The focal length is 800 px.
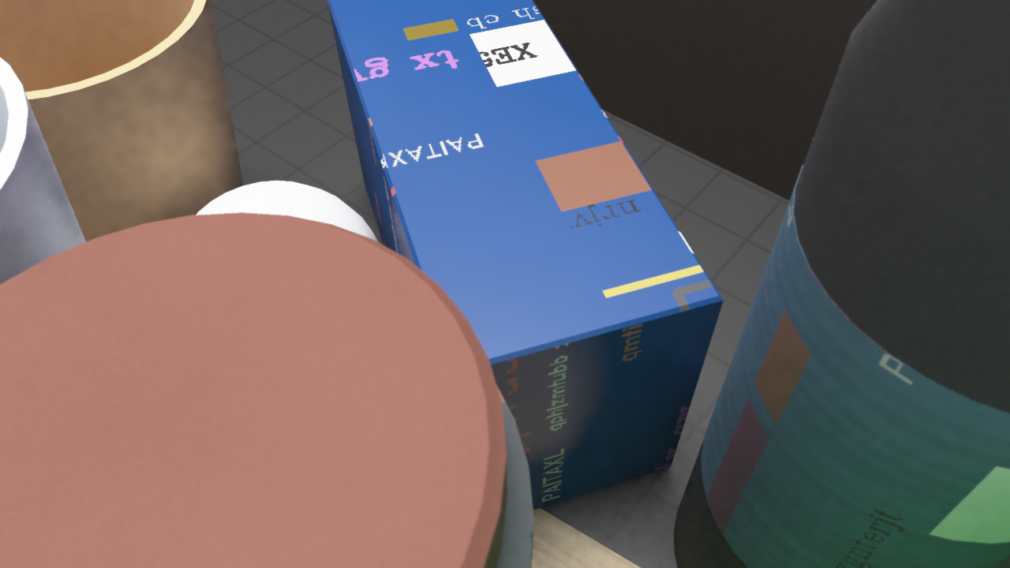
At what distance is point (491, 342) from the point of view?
15.2 centimetres

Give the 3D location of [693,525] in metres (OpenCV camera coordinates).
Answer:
(0.042, 0.054, 0.179)

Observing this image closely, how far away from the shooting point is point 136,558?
8.8 cm

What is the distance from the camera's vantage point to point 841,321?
4.10 inches

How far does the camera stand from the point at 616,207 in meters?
0.175

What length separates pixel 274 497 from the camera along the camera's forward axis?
9.2cm

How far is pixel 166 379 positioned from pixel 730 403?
0.315ft

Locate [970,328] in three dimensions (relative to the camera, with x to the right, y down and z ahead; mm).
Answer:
(51, 5, 88)

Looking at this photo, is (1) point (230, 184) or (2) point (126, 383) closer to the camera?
(2) point (126, 383)

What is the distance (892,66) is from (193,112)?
0.175m

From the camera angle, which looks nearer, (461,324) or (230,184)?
(461,324)

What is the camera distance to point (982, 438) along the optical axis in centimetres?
9.8

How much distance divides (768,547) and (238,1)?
0.328m

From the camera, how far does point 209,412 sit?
9.9 cm

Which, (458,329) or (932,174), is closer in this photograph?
(932,174)

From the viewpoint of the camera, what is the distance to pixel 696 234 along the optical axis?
0.269 metres
